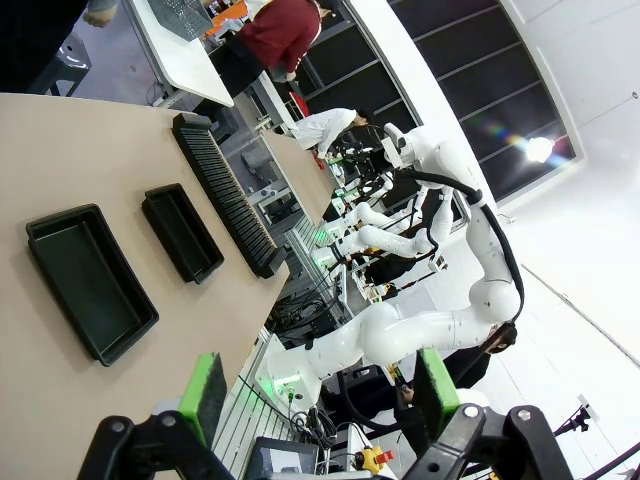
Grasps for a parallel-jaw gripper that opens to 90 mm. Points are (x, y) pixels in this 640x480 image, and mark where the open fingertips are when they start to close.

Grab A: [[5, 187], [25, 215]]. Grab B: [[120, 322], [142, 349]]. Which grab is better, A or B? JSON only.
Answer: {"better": "B", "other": "misses"}

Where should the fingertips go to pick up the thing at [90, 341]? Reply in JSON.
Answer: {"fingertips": [[116, 319], [135, 362]]}

